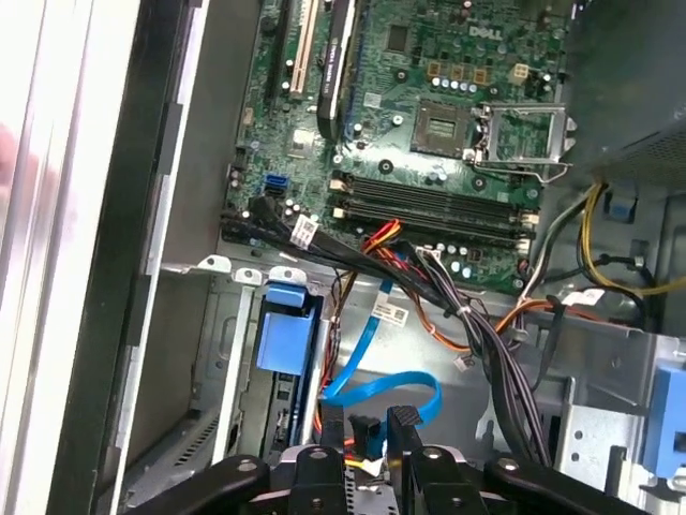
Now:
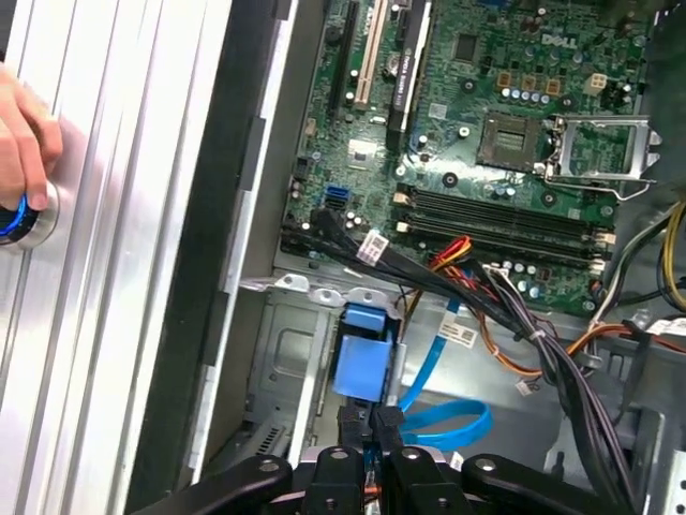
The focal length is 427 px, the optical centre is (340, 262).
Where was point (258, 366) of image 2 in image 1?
[204, 354]
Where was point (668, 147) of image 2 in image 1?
[585, 133]
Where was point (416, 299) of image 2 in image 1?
[350, 282]
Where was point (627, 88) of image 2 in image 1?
[547, 78]
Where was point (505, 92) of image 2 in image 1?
[435, 82]
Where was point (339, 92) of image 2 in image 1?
[275, 82]
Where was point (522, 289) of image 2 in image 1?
[456, 269]
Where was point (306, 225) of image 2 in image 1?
[246, 214]
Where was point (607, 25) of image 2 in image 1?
[528, 18]
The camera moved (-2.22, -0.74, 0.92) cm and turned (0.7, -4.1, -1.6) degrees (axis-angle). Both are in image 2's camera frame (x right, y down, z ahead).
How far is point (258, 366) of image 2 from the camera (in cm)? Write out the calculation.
In image 1: (204, 354)
Lens distortion: small
With the camera's turn undone = (204, 354) rotated by (-0.7, 4.1, 1.6) degrees = (234, 354)
Disparity in x = 234 - 258 = -24 px
Pixels from centre = 234 - 340 = -106 px
Depth = (focal length * move right - pixels from centre * move ahead) / disparity = (427 * (-2.22) - (-106) * 0.92) / (-24) = (-947.94 - (-97.52)) / (-24) = -850.42 / (-24) = 35.4 cm
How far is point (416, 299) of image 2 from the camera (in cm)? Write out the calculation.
In image 1: (350, 282)
Lens distortion: small
With the camera's turn undone = (350, 282) rotated by (-0.7, 4.1, 1.6) degrees = (380, 288)
Disparity in x = 380 - 416 = -36 px
Pixels from centre = 380 - 340 = 40 px
Depth = (focal length * move right - pixels from centre * move ahead) / disparity = (427 * (-2.22) - 40 * 0.92) / (-36) = (-947.94 - 36.8) / (-36) = -984.74 / (-36) = 27.4 cm
